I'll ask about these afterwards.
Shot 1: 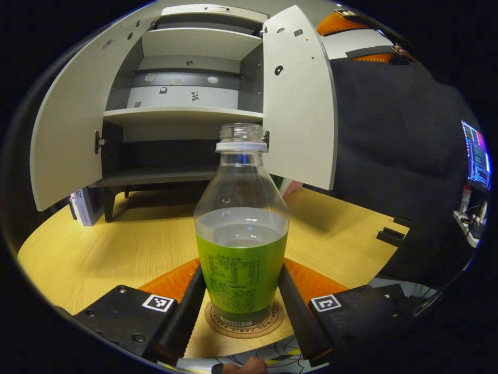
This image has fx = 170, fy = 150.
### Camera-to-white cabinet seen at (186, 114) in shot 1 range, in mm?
about 388 mm

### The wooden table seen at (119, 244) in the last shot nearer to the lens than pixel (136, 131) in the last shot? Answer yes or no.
yes

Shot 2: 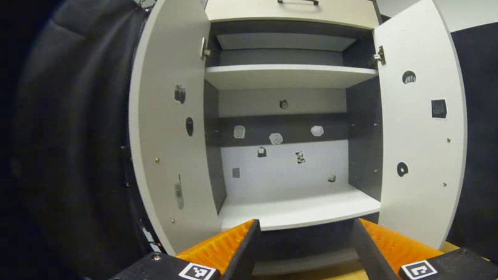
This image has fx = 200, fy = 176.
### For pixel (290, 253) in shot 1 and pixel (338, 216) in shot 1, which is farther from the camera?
pixel (338, 216) in shot 1

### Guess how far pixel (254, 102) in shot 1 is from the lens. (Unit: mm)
about 526 mm

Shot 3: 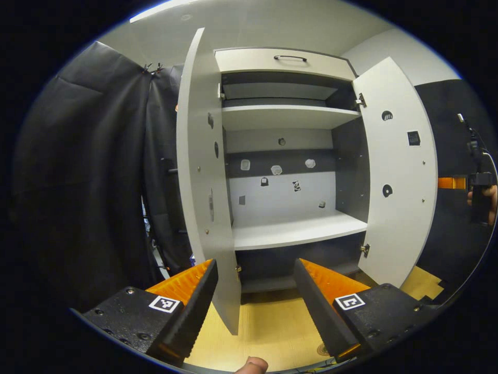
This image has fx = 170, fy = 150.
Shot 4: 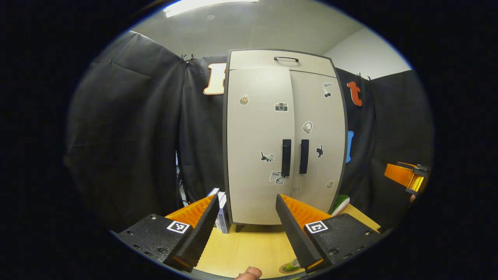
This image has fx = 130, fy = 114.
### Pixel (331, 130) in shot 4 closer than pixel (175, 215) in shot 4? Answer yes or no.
no

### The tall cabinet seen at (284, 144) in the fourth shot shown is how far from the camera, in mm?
about 423 mm

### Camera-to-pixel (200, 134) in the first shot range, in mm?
about 599 mm

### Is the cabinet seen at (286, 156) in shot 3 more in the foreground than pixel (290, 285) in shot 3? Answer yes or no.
no

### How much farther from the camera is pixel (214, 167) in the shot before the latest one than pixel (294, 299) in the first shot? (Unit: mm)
226 mm

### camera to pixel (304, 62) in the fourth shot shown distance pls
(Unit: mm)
about 404 mm

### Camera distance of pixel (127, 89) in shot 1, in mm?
about 395 mm

